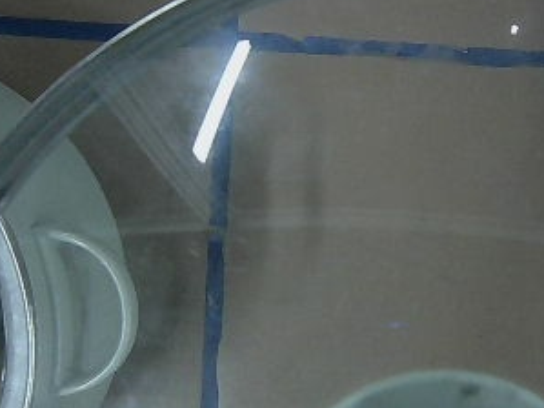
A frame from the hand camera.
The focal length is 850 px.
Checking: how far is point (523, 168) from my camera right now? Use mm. ~448 millimetres
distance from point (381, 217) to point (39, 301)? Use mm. ~188 millimetres
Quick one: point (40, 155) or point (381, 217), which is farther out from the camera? point (381, 217)
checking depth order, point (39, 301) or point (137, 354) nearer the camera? point (39, 301)
